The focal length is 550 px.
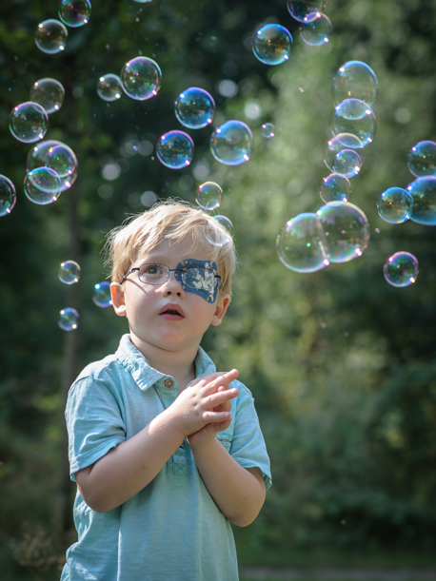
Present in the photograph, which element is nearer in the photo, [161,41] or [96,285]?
[96,285]

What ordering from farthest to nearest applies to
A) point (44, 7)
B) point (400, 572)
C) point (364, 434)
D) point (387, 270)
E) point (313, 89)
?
point (313, 89), point (364, 434), point (400, 572), point (44, 7), point (387, 270)

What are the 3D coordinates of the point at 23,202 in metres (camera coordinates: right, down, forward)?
(-2.80, -1.27, 7.84)

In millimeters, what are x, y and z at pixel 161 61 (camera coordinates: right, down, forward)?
(-459, -1861, 4430)

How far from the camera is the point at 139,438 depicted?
1.28 metres

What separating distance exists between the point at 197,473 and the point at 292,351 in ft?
38.1

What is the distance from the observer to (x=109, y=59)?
3.95m

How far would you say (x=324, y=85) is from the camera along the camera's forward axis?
1148cm

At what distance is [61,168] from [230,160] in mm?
883

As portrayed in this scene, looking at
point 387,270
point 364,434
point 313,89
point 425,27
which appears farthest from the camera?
point 313,89

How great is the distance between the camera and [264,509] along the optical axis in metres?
6.87

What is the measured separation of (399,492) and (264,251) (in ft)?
22.9

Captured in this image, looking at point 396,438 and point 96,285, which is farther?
point 396,438

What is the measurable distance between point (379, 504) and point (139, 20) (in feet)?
19.4

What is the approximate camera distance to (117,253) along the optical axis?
5.46 feet

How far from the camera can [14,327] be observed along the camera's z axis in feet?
29.5

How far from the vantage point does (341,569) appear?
611cm

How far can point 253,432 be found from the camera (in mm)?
1547

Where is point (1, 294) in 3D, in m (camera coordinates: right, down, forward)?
(-3.44, 0.06, 8.68)

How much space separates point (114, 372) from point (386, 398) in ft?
20.9

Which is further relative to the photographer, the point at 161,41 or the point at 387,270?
the point at 161,41

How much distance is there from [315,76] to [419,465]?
8.08 meters

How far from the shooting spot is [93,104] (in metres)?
5.45
